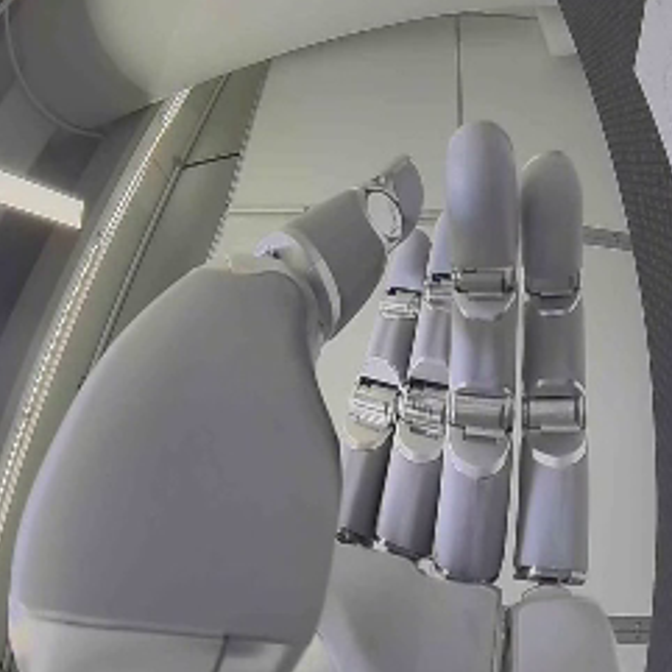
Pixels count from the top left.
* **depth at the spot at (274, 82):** 1.7 meters
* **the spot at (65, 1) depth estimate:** 1.1 meters
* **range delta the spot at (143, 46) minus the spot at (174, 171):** -0.7 meters
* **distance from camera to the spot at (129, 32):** 1.3 meters
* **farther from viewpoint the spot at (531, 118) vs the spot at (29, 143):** the spot at (29, 143)
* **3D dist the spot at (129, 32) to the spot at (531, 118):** 1.6 meters
